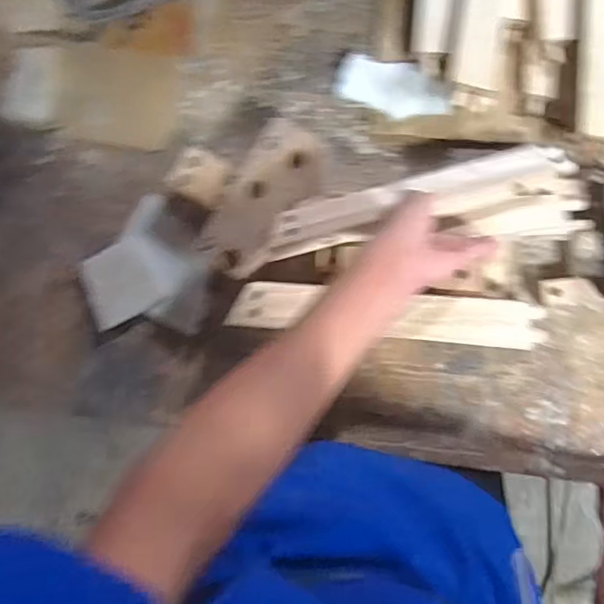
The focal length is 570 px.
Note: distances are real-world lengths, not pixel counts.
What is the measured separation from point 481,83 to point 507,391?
332 mm

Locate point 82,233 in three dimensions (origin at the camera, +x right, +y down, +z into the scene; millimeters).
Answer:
(-253, -84, 722)

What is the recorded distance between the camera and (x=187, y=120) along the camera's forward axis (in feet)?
2.280

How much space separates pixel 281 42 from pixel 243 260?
0.291 metres

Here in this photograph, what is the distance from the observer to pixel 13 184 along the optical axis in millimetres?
733

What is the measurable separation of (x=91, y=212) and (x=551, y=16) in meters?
0.574

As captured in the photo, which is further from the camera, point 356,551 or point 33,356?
point 33,356

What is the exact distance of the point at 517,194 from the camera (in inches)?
21.52

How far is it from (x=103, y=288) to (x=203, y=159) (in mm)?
185

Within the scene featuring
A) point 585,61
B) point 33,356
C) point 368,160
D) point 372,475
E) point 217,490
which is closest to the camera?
point 217,490

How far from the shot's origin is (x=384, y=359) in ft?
2.087

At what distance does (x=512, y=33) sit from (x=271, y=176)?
0.311 meters

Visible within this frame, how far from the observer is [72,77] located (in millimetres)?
735

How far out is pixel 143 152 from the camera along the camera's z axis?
2.327 feet

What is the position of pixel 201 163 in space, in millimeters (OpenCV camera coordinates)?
(-104, -150, 629)

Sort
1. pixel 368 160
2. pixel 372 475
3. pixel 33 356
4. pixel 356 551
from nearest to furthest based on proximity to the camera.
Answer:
pixel 356 551 < pixel 372 475 < pixel 368 160 < pixel 33 356

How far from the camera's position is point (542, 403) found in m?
0.604

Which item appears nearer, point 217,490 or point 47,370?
point 217,490

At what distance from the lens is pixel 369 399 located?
0.641 meters

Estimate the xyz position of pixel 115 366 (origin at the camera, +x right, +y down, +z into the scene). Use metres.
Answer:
(-0.202, 0.069, 0.689)

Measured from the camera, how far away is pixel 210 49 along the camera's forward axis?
697mm

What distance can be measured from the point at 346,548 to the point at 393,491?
90 millimetres

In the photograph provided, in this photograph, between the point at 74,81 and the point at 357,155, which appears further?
the point at 74,81
